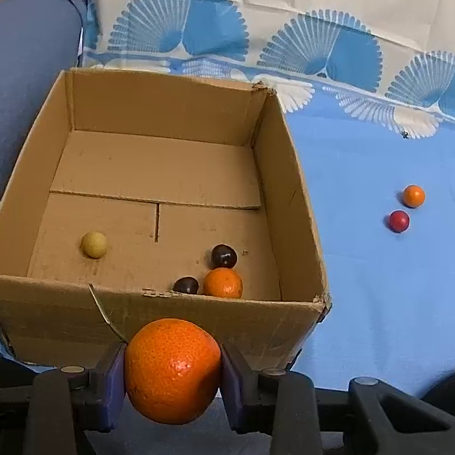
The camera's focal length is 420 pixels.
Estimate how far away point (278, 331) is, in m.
0.34
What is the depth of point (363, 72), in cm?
76.4
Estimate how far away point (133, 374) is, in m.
0.13
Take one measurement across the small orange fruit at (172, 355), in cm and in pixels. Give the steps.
Actual size: about 3.5 cm
Edge pixels: (172, 319), (172, 424)
Size in pixels = 424 - 319 = 105 px
